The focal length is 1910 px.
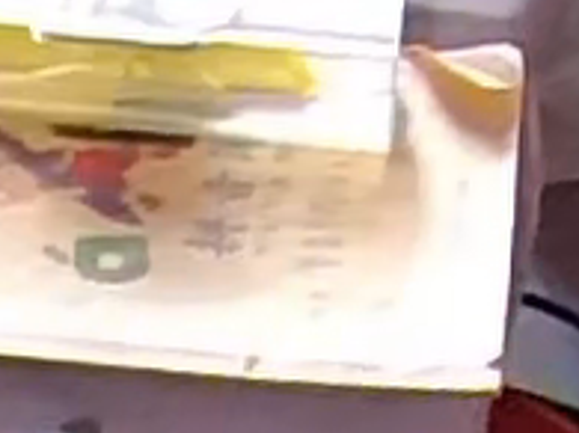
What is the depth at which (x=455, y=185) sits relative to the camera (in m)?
0.531

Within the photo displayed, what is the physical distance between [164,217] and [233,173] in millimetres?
26

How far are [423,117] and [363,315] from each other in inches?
3.52

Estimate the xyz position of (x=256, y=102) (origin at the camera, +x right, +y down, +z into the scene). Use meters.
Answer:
(-0.009, -0.032, 0.541)

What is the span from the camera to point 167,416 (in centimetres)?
46.4

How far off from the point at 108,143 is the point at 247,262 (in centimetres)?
6.1

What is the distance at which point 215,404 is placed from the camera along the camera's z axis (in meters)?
0.464

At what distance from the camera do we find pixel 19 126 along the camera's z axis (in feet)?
1.758

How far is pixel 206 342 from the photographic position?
47.4cm

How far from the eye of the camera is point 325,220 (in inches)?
20.24

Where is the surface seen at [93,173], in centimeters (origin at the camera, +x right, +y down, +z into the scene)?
(-5.3, -1.2, 52.7)

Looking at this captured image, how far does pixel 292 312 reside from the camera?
48.3 centimetres

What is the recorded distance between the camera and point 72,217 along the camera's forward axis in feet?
1.671

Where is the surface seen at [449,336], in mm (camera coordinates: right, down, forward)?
(40, 30, 472)

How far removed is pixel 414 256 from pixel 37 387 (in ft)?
0.346

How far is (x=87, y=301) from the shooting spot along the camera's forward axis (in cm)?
48.5
